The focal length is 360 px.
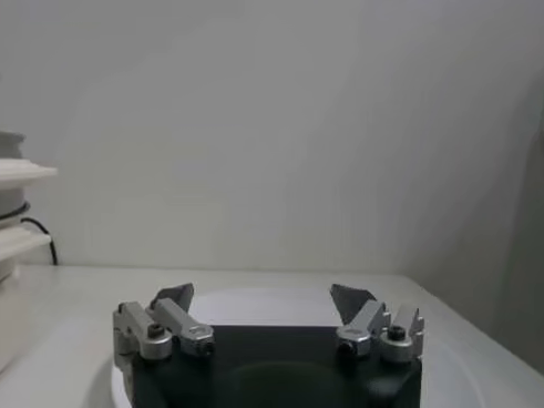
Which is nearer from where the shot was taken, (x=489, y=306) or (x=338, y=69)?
(x=338, y=69)

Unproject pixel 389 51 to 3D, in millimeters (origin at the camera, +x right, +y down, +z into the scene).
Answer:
(196, -255, 622)

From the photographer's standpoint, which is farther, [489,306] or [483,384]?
[489,306]

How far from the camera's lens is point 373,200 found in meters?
0.660

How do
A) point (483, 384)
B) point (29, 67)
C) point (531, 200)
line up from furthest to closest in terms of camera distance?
point (531, 200), point (29, 67), point (483, 384)

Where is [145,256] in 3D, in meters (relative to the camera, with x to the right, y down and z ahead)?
(-0.227, 0.095, 0.636)

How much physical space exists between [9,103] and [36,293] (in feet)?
1.074

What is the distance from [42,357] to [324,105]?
53.3 cm

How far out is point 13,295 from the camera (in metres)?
0.325

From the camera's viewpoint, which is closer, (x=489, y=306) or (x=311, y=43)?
(x=311, y=43)

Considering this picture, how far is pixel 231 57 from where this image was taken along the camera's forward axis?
1.976 feet

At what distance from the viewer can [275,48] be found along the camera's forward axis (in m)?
0.606

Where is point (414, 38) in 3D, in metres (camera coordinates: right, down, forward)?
(0.238, -0.277, 0.623)

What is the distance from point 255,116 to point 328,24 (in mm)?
192

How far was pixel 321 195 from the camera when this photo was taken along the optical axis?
2.132 ft

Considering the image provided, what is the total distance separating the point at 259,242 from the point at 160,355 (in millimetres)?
521

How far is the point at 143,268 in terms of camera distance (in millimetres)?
629

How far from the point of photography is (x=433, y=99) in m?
0.642

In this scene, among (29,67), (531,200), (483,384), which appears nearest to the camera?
(483,384)

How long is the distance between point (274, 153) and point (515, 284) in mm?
519

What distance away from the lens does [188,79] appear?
0.601 meters

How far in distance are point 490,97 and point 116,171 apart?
0.659 m

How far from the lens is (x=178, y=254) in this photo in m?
0.641
